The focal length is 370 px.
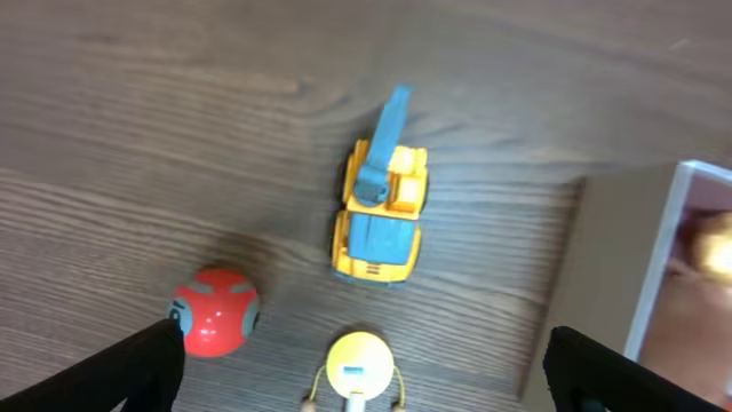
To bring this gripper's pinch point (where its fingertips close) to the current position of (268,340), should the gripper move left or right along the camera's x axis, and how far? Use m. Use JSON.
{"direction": "left", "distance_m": 0.076}

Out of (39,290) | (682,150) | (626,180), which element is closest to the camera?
(626,180)

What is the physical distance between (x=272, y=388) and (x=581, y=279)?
243mm

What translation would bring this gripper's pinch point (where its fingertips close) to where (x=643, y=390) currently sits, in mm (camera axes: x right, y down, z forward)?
(49, -2, -32)

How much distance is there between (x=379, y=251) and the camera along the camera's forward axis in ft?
0.737

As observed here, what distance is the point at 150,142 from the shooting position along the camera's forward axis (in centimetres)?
28.5

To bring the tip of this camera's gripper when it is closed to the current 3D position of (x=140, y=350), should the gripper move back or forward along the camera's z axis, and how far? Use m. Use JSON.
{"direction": "back", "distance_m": 0.018}

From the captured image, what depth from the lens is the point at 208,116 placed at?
0.288 meters

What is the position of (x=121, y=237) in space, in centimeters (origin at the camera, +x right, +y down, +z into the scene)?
(-18.8, 2.3, 28.1)

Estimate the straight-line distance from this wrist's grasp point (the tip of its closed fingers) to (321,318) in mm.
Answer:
202

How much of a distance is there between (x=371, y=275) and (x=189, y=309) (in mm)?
115

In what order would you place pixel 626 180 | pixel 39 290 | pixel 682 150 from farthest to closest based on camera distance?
1. pixel 682 150
2. pixel 39 290
3. pixel 626 180

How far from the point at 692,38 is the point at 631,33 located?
5.2 centimetres

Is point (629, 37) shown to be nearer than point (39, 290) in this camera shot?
No

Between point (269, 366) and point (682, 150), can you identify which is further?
point (682, 150)

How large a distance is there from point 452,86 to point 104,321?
325 mm

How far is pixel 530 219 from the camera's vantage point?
0.298 metres

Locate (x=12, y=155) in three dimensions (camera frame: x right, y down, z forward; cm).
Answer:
(-27.1, -4.0, 27.9)

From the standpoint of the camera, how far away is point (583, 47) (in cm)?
30.4

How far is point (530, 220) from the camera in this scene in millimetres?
298

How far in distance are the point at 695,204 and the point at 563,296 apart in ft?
0.357

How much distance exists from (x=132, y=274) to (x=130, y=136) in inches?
4.15

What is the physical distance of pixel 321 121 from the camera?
292 mm

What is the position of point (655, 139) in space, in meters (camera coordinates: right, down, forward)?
(0.239, -0.057, 0.305)

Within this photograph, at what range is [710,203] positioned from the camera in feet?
0.802

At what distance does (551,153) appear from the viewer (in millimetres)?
300

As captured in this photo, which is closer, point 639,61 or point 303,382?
point 303,382
